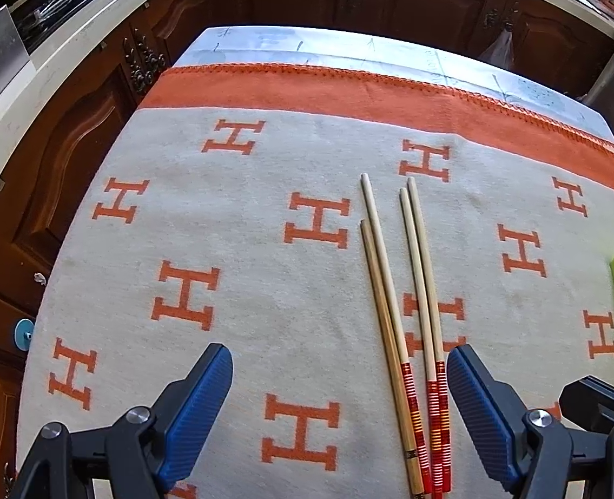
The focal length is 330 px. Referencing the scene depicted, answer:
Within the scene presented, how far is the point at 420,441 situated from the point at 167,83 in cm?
42.4

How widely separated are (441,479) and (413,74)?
0.410 m

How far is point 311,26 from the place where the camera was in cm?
73.0

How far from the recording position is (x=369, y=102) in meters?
0.314

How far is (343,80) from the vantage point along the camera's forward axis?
330 millimetres

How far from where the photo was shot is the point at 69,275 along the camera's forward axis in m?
0.225

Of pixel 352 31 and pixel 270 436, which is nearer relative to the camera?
pixel 270 436

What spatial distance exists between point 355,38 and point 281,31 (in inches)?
4.11

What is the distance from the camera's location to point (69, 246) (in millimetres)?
237

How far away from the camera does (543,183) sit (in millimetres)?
275

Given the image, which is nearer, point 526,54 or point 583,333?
point 583,333

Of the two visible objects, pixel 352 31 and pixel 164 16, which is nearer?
pixel 164 16

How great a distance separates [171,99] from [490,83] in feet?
1.310

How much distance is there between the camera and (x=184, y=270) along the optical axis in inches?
9.02

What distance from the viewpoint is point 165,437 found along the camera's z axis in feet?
0.231

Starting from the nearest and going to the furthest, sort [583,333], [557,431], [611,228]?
[557,431] → [583,333] → [611,228]

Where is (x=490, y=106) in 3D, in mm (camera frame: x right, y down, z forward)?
(213, -173, 324)

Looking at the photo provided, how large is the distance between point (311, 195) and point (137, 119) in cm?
21.6

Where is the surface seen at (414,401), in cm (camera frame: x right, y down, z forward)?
(6.6, 9.5, 18.4)

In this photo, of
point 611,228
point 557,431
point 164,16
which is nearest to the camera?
point 557,431

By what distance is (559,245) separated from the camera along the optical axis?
242 mm

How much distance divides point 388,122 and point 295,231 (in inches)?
5.93

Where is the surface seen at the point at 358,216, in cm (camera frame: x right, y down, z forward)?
(3.9, -2.5, 25.1)
